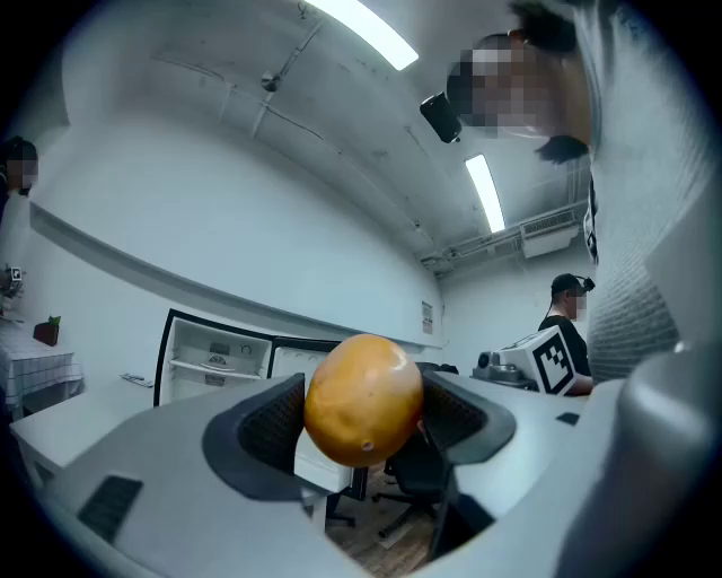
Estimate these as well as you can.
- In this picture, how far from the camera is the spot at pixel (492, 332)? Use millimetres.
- Estimated at 2539 millimetres.
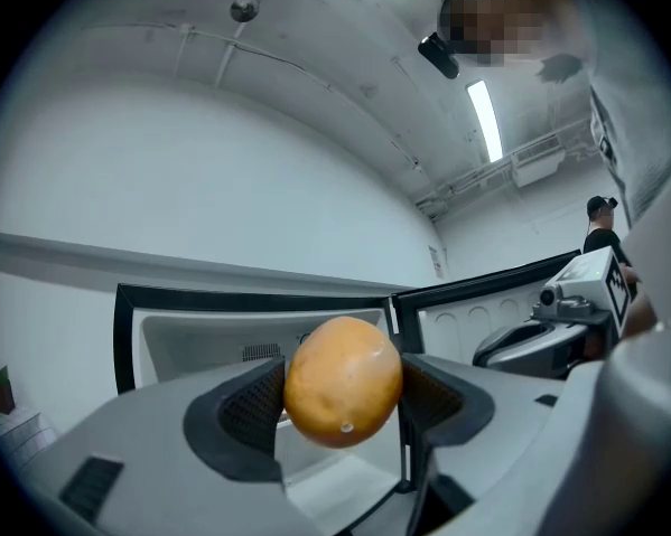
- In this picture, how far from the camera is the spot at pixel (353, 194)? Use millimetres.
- Estimated at 1608 millimetres.
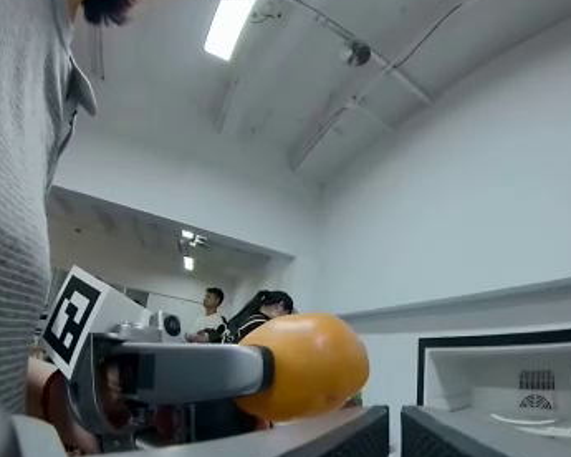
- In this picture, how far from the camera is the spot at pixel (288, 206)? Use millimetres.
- Estimated at 2979 millimetres.
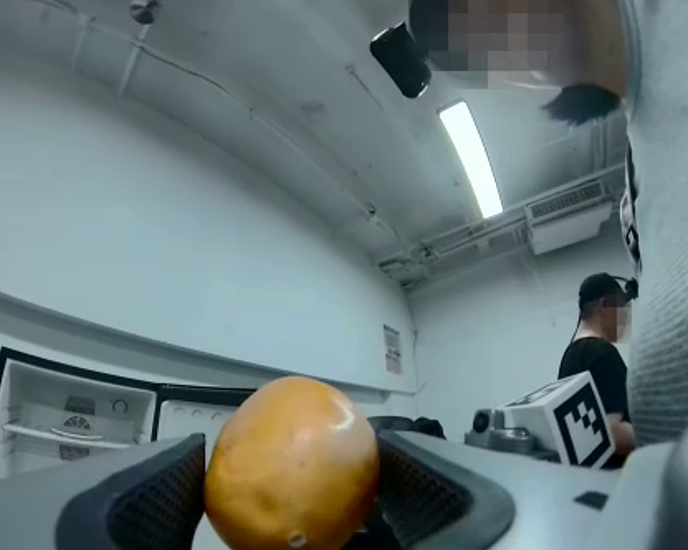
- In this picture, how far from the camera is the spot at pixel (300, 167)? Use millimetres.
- Estimated at 2240 millimetres.
